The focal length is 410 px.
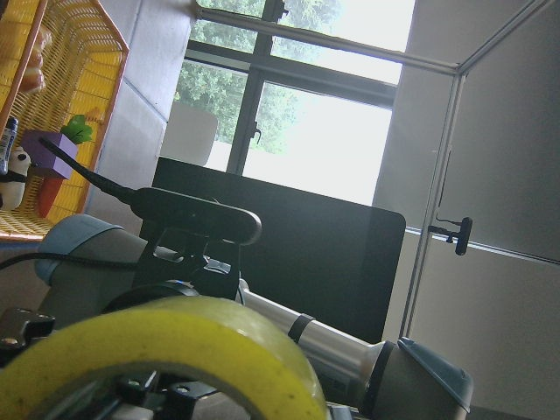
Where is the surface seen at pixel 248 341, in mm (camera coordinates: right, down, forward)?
(-8, 31, 97)

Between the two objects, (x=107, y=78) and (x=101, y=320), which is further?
(x=107, y=78)

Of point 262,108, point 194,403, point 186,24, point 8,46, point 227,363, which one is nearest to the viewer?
point 227,363

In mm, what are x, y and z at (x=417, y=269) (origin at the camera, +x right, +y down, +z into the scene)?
(431, 180, 1277)

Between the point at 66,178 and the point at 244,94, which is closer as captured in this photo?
the point at 66,178

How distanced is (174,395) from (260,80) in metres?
2.765

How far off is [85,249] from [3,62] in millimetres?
305

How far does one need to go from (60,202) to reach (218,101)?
2143 millimetres

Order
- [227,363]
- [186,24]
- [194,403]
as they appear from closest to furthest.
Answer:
[227,363] < [194,403] < [186,24]

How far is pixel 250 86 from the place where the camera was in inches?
108.10

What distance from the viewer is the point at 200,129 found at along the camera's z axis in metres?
2.494

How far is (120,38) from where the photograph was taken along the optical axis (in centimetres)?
76.6

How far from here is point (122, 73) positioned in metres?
0.810

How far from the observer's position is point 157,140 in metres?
1.306

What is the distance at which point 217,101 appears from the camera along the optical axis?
2.767 meters

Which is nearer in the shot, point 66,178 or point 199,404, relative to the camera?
point 199,404

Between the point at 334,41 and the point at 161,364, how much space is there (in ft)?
4.528

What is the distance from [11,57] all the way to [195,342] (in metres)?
0.588

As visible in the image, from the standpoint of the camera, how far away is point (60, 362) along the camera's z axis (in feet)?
0.325

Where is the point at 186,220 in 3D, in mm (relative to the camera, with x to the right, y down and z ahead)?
(-68, 6, 297)

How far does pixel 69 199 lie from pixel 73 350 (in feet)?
2.457

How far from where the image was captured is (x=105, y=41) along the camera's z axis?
2.511 ft

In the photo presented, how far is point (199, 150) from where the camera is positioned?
2.495 metres
